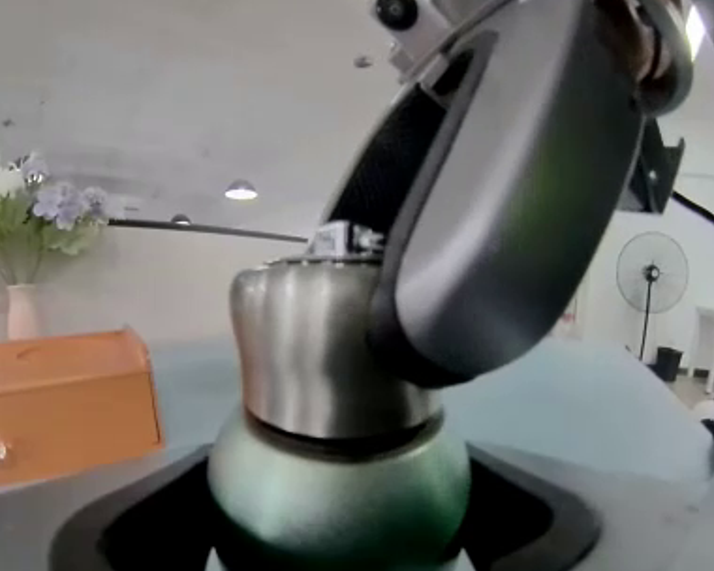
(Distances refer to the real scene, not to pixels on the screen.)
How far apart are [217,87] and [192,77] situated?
0.320 metres

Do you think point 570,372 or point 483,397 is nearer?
point 483,397

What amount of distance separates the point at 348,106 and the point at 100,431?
4.226 meters

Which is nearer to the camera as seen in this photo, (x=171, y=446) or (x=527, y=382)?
(x=171, y=446)

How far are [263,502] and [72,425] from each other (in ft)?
0.620

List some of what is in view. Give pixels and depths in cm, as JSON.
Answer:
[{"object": "cup", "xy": [342, 481], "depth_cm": 6.0}]

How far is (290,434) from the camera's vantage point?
6.8cm

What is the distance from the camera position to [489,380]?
371 mm

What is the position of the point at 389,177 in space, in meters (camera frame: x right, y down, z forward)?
(0.014, -0.046, 0.117)

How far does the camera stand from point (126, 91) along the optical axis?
2.460m

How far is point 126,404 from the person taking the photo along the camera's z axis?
0.520 ft

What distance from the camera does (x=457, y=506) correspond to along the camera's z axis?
0.227ft

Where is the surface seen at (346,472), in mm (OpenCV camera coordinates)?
(-2, 46, 61)

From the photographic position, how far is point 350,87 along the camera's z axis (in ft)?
10.564

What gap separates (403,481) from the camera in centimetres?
6.3

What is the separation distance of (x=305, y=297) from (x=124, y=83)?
4288 mm

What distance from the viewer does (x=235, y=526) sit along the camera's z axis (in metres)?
0.061

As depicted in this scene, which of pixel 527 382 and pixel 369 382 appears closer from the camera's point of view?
pixel 369 382
